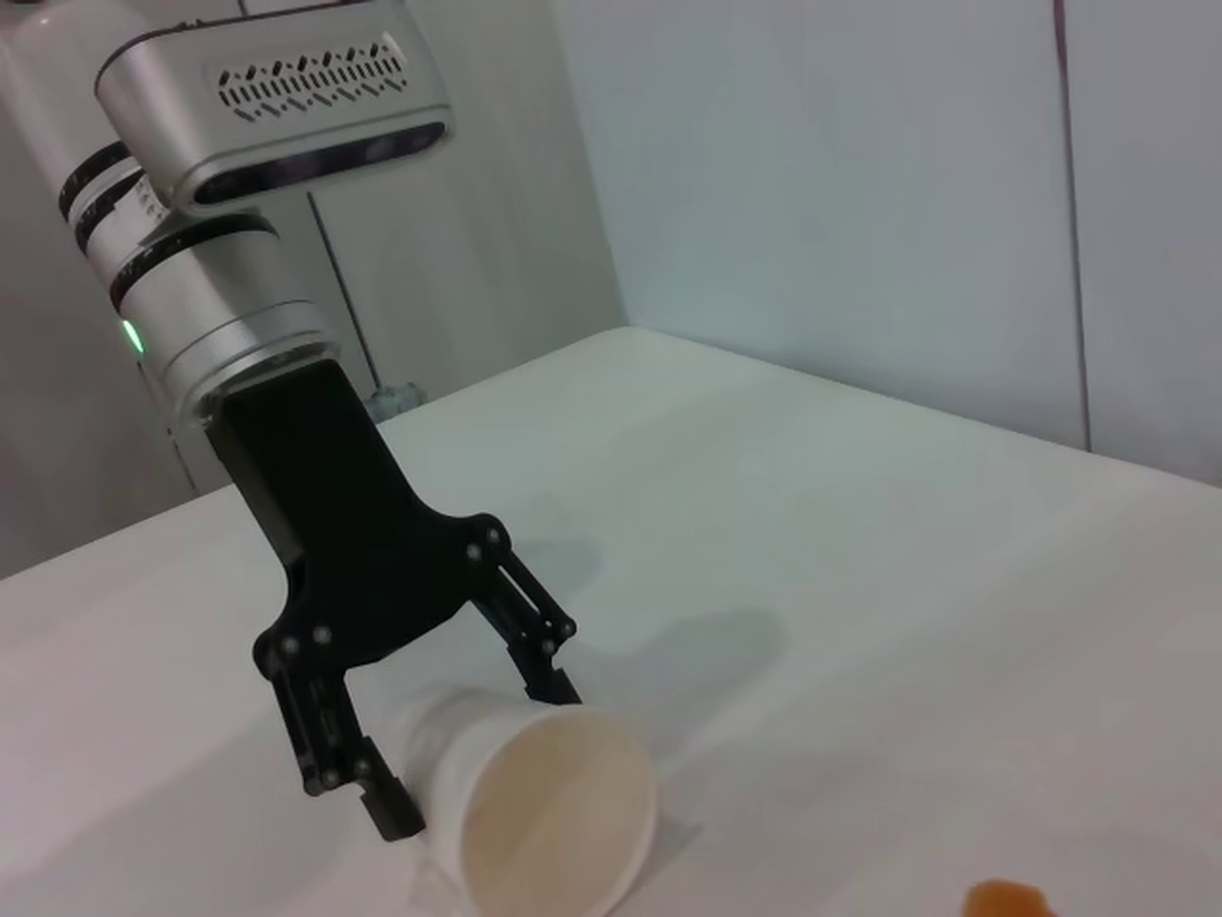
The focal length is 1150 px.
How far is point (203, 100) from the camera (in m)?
0.290
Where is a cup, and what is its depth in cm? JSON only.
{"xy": [537, 793], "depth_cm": 36.2}
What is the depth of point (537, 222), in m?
1.591
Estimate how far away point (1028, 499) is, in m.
0.553
